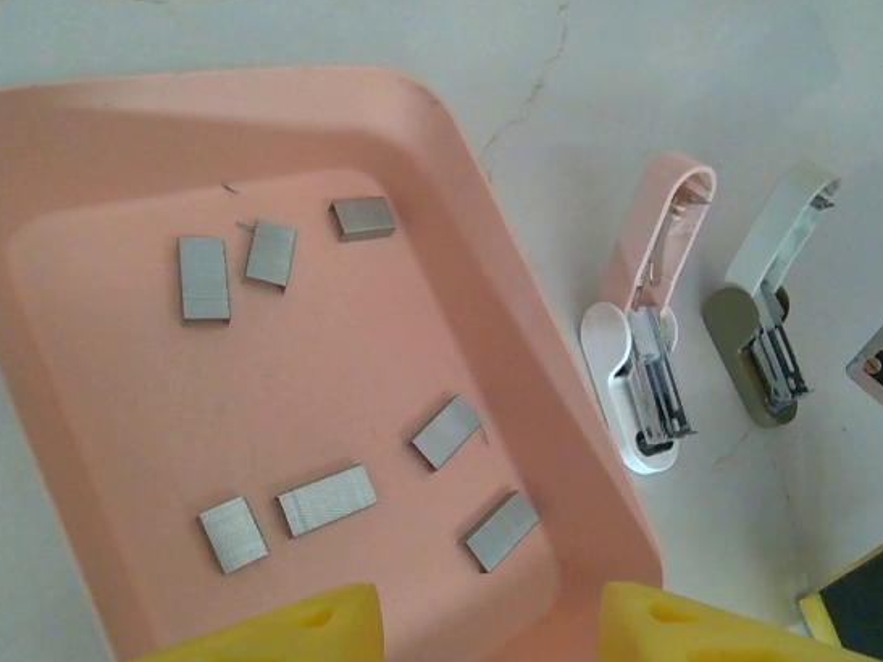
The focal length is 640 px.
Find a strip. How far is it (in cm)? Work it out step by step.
Location: (330, 499)
Endpoints: (286, 516), (370, 483)
Size in the image = √((370 − 286)² + (516 − 483)²) = 90 px
Physical size ≈ 2.5 cm
Depth = focal length × physical size ÷ size in the image = 640 × 2.5 ÷ 90 = 17.8 cm
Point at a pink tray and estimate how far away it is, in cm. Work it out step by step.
Location: (159, 418)
Endpoints: (56, 503), (543, 304)
Size in the image = √((543 − 56)² + (503 − 304)²) = 526 px
Physical size ≈ 13.8 cm
Depth = focal length × physical size ÷ size in the image = 640 × 13.8 ÷ 526 = 16.8 cm
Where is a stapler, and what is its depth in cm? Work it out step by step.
Location: (746, 314)
Endpoints: (747, 413), (780, 179)
Size in the image = √((780 − 747)² + (413 − 179)²) = 236 px
Physical size ≈ 9.9 cm
Depth = focal length × physical size ÷ size in the image = 640 × 9.9 ÷ 236 = 26.8 cm
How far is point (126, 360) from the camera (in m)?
0.170
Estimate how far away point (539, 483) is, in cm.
20.8
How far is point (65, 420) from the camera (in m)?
0.160
